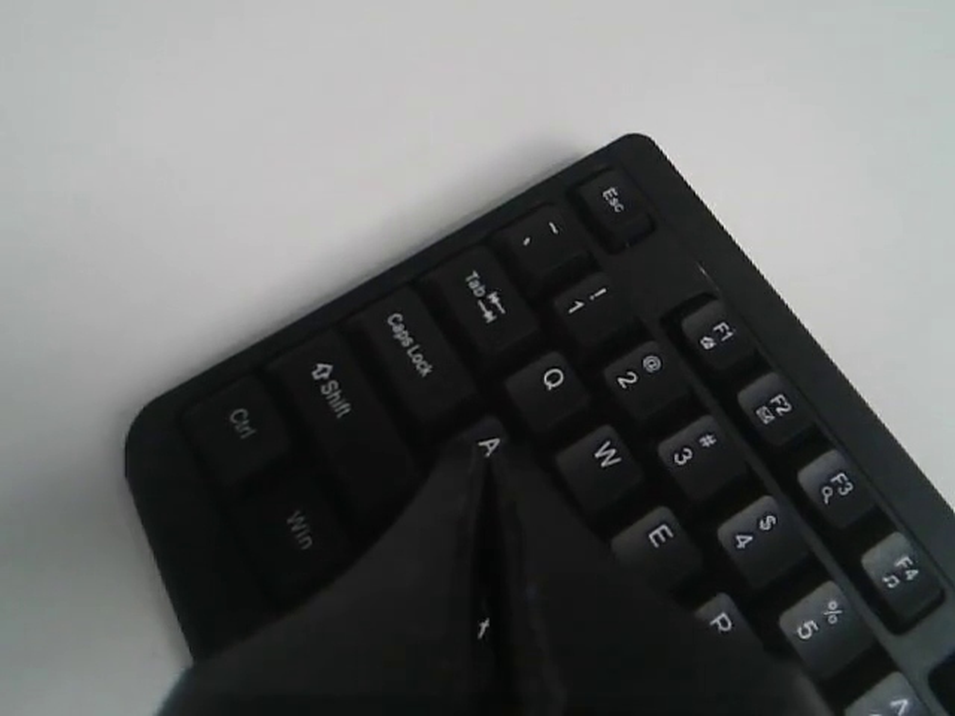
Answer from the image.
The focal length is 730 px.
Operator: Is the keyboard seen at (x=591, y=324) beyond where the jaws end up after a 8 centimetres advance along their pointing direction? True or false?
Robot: False.
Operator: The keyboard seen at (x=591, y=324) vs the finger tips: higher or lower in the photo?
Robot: In the photo, the keyboard seen at (x=591, y=324) appears higher than the finger tips.
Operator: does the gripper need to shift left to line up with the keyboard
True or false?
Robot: False.
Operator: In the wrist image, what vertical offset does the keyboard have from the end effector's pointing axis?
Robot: Just 2 centimetres up.
